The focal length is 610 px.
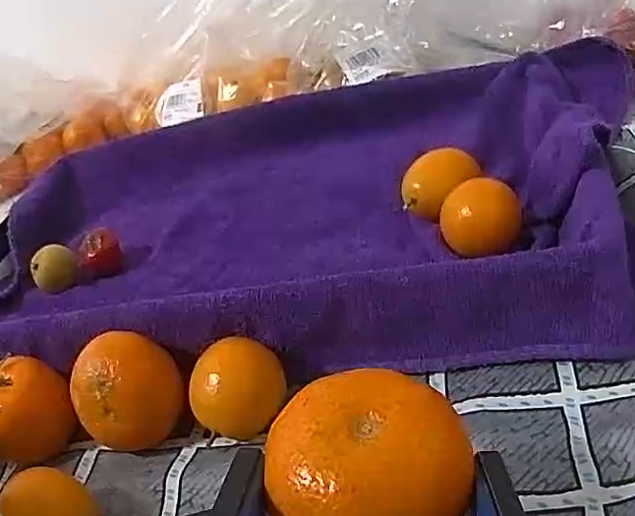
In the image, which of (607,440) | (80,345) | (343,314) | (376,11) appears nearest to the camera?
(607,440)

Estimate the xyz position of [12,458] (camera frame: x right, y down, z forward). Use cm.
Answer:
(-11.8, 7.3, 20.1)

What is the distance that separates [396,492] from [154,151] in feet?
1.136

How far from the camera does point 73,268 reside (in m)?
0.307

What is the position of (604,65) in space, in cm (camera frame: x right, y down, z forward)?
(16.8, -11.9, 32.2)

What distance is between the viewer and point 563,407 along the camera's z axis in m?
0.169

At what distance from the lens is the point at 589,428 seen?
0.160 metres

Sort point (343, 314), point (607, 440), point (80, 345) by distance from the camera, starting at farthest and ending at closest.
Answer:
point (80, 345), point (343, 314), point (607, 440)

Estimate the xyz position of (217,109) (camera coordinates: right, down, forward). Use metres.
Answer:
(-0.077, -0.114, 0.452)

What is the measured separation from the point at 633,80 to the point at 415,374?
24.5cm

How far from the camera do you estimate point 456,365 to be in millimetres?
191

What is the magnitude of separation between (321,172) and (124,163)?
0.151 m

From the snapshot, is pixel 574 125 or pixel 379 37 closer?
pixel 574 125

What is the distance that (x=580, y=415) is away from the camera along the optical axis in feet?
0.541

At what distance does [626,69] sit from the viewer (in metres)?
0.315

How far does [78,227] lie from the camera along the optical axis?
0.381 metres

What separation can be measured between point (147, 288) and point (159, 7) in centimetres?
30.4

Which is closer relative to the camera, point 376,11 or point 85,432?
point 85,432

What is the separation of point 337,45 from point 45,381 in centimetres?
31.2

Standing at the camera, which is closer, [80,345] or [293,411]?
[293,411]

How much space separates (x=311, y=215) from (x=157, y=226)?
0.326 ft

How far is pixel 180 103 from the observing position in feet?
1.584

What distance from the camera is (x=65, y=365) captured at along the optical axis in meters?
0.220
